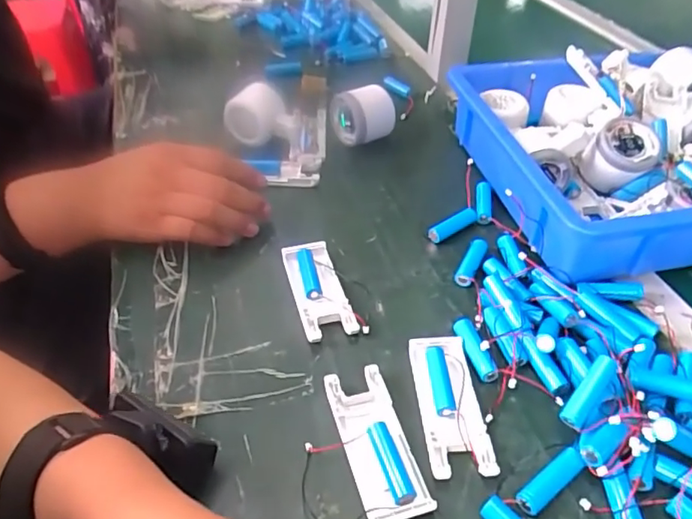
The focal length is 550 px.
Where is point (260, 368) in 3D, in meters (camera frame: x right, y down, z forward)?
(-0.062, 0.079, 0.398)

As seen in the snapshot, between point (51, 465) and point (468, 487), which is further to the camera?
point (468, 487)

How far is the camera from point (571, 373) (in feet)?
1.231

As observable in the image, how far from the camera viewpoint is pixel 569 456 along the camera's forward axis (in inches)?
13.38

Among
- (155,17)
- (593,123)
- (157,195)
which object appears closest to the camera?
(157,195)

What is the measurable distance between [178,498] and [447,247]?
318 millimetres

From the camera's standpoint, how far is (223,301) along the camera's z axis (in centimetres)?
44.8

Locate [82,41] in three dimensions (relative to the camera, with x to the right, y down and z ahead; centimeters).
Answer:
(-86.6, -71.6, 180.1)

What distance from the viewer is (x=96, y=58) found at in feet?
6.017

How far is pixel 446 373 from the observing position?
0.390m

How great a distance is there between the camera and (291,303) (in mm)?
443

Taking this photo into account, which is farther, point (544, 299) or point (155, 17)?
point (155, 17)

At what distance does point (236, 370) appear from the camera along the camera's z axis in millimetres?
398

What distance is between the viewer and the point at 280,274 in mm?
471

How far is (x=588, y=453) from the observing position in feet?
1.076

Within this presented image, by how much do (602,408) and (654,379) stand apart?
0.046 meters

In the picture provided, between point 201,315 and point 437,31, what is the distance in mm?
524

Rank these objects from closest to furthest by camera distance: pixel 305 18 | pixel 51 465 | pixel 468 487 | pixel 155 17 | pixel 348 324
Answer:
1. pixel 51 465
2. pixel 468 487
3. pixel 348 324
4. pixel 305 18
5. pixel 155 17

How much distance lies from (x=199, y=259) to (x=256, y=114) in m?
0.209

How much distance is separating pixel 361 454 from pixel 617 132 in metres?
0.384

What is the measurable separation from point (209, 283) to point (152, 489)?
0.224m

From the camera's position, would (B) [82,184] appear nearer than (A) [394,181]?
Yes

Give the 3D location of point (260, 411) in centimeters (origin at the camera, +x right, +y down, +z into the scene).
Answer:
(-5.8, 10.3, 37.2)
